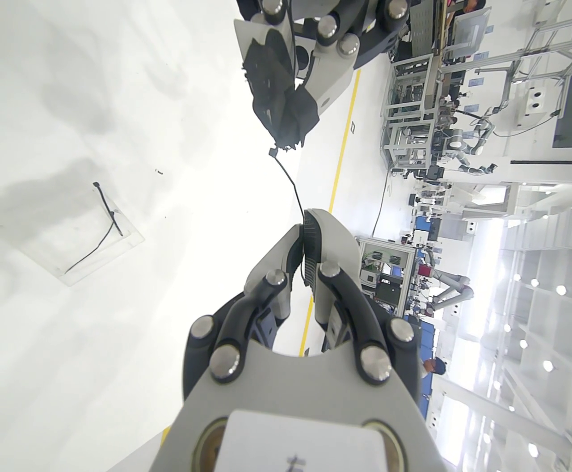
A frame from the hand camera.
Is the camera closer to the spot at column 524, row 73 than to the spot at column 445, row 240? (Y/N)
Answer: Y
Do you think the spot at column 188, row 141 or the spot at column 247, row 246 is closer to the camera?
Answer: the spot at column 188, row 141
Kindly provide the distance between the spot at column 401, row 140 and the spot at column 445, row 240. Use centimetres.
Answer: about 351 cm
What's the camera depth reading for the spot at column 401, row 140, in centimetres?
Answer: about 377 cm
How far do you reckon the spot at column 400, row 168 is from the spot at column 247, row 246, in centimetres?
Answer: about 469 cm
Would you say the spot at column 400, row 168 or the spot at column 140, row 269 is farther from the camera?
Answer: the spot at column 400, row 168
